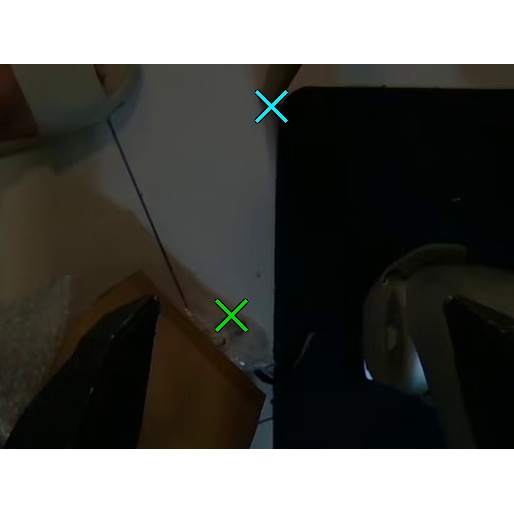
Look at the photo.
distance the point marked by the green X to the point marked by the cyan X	28.4 cm
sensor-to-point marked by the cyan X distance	64.5 cm
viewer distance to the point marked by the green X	67.6 cm
